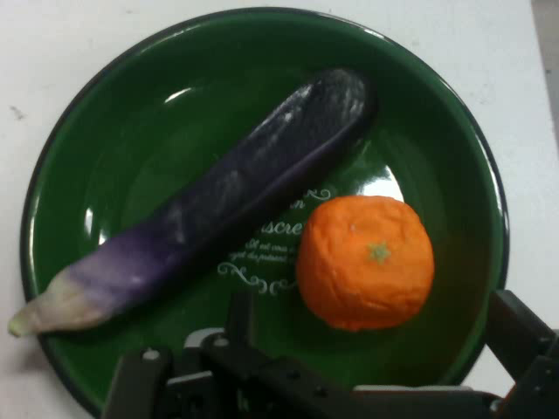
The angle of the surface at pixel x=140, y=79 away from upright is 27°.
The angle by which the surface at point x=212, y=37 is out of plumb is 28°.
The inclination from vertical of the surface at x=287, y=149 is 84°.
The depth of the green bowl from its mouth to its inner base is 3.0 cm.
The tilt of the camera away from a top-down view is 16°.
